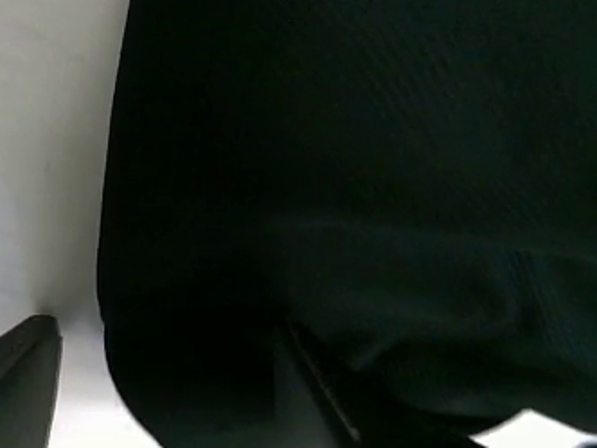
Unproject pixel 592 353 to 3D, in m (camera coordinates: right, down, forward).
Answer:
(0.066, 0.030, 0.170)

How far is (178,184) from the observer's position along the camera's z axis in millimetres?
113

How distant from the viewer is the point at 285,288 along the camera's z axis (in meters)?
0.139

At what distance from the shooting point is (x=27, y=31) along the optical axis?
0.302ft

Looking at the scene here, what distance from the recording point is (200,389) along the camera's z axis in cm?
15.3

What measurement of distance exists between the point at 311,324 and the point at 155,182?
0.168ft

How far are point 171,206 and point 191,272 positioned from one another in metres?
0.018

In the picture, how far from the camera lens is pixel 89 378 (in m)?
0.158

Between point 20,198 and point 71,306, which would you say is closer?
point 20,198

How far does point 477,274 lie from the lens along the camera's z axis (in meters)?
0.149

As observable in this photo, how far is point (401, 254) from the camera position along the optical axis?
13.9cm

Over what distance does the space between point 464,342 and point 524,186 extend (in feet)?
0.155

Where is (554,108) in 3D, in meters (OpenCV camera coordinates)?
(0.040, -0.018, 0.121)

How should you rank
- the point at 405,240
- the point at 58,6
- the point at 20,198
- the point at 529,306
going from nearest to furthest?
the point at 58,6 → the point at 20,198 → the point at 405,240 → the point at 529,306

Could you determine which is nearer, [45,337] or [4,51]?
[4,51]

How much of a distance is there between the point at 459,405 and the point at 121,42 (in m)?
0.121

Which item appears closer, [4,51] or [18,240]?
[4,51]

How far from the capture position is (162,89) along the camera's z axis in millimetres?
101

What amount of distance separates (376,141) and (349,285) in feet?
0.119

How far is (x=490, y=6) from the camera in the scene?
10.3 centimetres

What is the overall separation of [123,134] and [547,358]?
4.57 inches

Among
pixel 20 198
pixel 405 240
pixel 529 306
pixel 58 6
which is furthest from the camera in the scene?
pixel 529 306

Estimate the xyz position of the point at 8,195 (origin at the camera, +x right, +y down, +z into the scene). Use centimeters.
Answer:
(-4.8, -0.5, 11.2)
